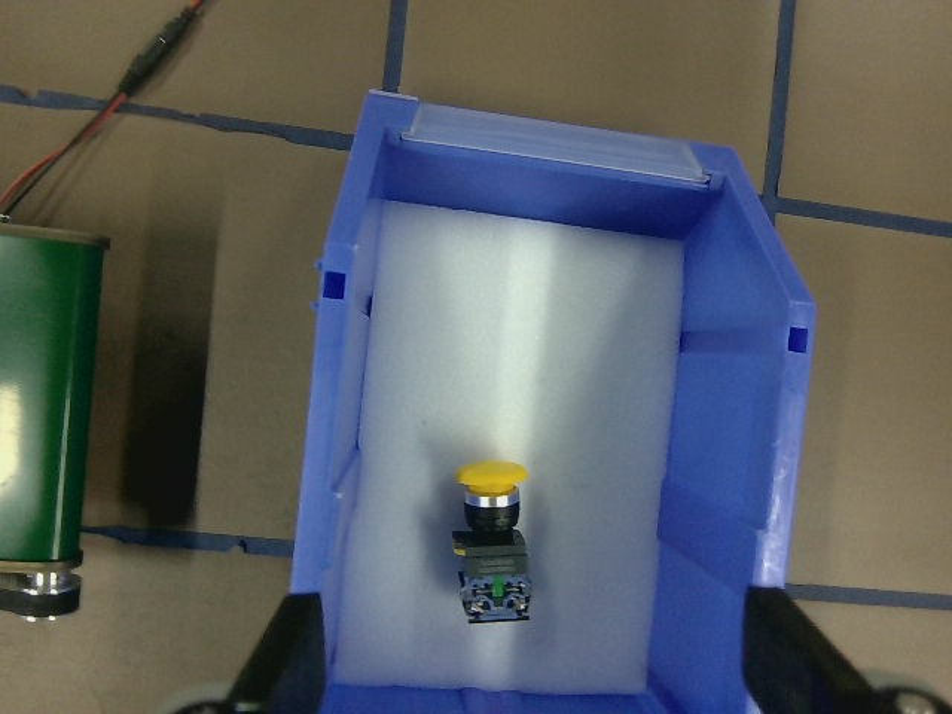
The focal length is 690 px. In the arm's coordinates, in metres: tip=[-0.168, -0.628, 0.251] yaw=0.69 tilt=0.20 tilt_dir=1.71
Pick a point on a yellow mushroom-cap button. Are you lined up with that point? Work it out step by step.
Yellow mushroom-cap button: at (484, 476)
Going straight down, the gripper lands at: (464, 493)
Gap right in the image ~ 0.011 m
Gap up in the image ~ 0.008 m
Image right, in the arm's axes = (cos(yaw), sin(yaw)) = (cos(0.69), sin(0.69)) = (0.771, 0.637)
Image up, in the arm's axes = (-sin(yaw), cos(yaw)) = (-0.637, 0.771)
Move = gap right * image right + gap up * image up = 0.011 * (0.771, 0.637) + 0.008 * (-0.637, 0.771) = (0.003, 0.013) m
New position = tip + move = (-0.168, -0.628) + (0.003, 0.013) = (-0.165, -0.615) m
Distance to move = sqrt(0.003**2 + 0.013**2) = 0.013 m
Lined up (within 0.02 m)? 0.013 < 0.02, so yes
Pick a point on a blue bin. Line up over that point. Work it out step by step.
Blue bin: at (427, 155)
Going straight down, the gripper lands at: (464, 493)
Gap right in the image ~ -0.016 m
Gap up in the image ~ 0.170 m
Image right, in the arm's axes = (cos(yaw), sin(yaw)) = (cos(0.69), sin(0.69)) = (0.771, 0.637)
Image up, in the arm's axes = (-sin(yaw), cos(yaw)) = (-0.637, 0.771)
Move = gap right * image right + gap up * image up = -0.016 * (0.771, 0.637) + 0.170 * (-0.637, 0.771) = (-0.121, 0.121) m
New position = tip + move = (-0.168, -0.628) + (-0.121, 0.121) = (-0.289, -0.507) m
Distance to move = sqrt((-0.121)**2 + 0.121**2) = 0.171 m
Lined up before the move (within 0.02 m)? 0.171 >= 0.02, so no
